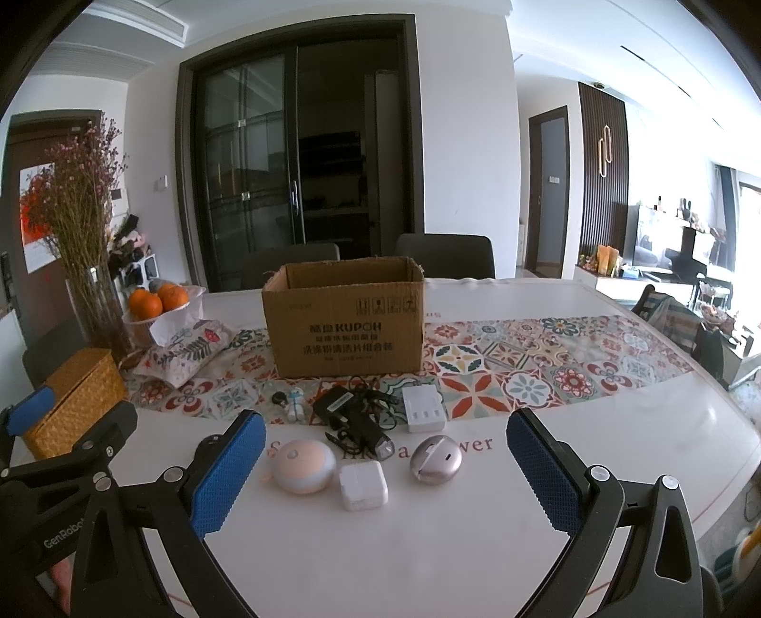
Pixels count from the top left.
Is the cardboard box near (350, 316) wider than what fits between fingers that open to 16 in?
no

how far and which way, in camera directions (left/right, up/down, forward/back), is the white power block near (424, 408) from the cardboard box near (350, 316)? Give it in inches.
right: 3.9, down: 4.7, back: 1.6

